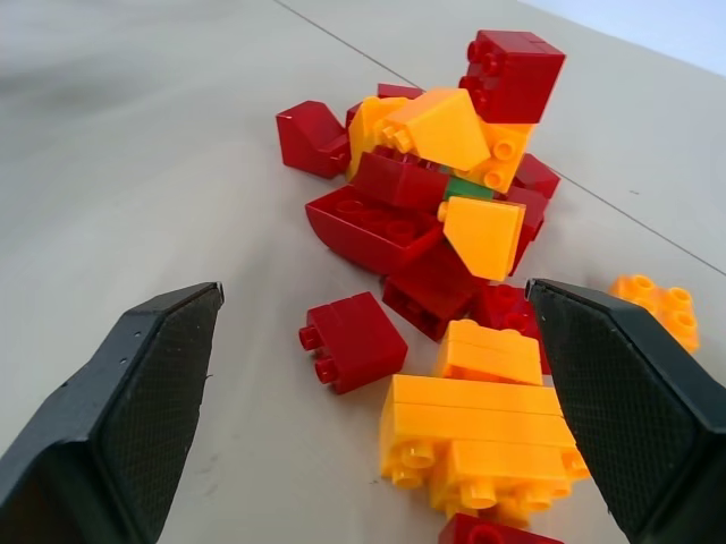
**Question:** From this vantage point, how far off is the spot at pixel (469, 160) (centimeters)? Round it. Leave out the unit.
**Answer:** 17

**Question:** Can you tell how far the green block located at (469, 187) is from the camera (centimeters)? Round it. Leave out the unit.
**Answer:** 18

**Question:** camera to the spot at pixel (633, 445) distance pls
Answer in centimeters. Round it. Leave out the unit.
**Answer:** 7

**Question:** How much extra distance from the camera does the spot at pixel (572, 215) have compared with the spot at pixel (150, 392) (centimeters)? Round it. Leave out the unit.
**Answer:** 18

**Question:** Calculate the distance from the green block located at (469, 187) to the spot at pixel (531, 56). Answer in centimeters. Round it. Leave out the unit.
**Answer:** 5

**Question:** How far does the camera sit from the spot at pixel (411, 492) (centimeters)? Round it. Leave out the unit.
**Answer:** 14

